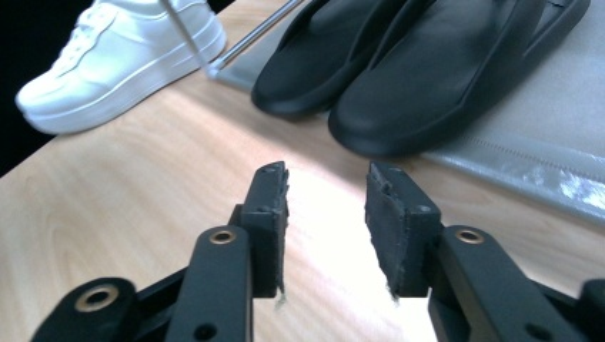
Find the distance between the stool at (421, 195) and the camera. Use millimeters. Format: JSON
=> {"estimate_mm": null}
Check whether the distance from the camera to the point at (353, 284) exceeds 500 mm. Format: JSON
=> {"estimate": false}
